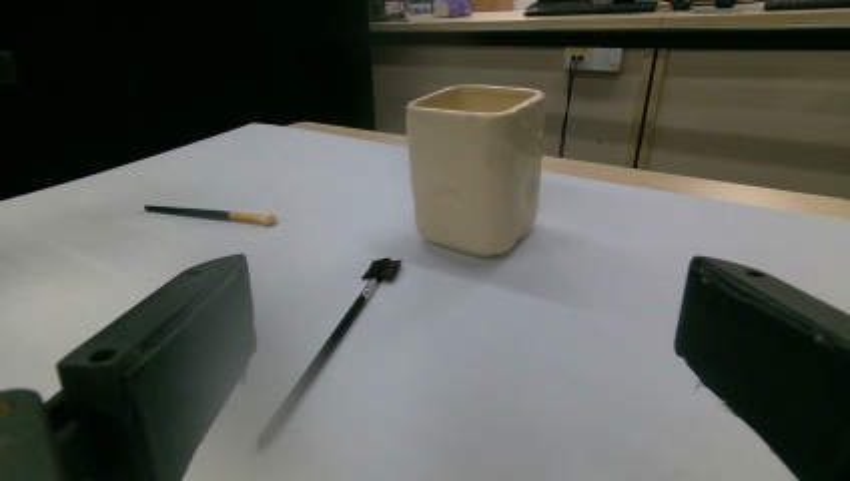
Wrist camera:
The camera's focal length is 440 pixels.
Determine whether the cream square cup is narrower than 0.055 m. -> No.
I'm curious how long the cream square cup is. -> Roughly 0.138 m.
